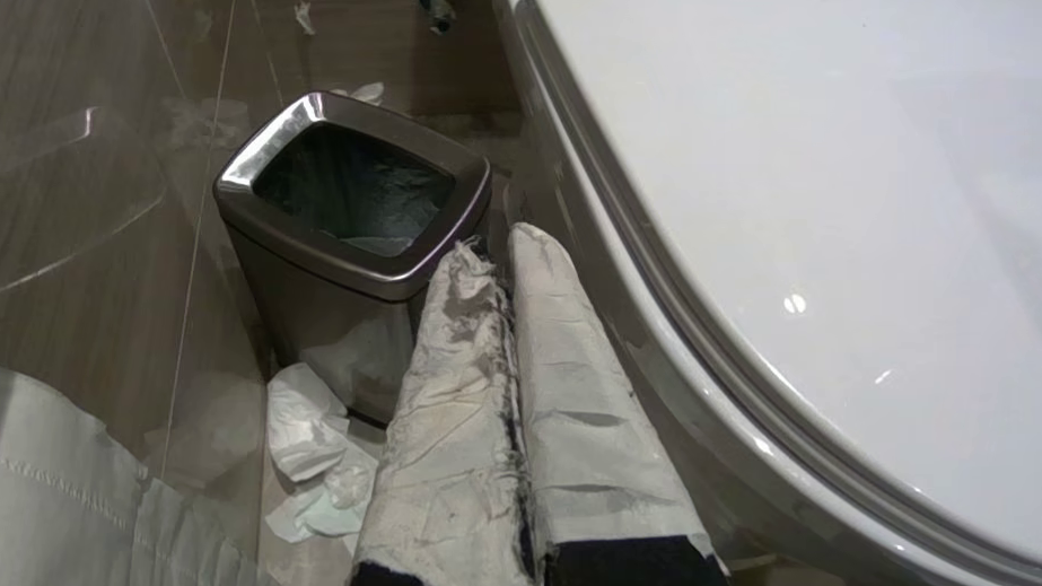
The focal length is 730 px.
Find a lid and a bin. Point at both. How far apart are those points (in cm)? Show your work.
Lid: at (857, 93), depth ≈ 45.2 cm
Bin: at (350, 191), depth ≈ 72.9 cm
Difference in the image plane ≈ 34.7 cm
Depth difference = 72.9 − 45.2 = 27.7 cm
Total distance = √(difference in the image plane² + depth difference²) = √(34.7² + 27.7²) = 44.4 cm
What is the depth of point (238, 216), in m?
0.60
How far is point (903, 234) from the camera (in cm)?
39.6
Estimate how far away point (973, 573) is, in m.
0.33
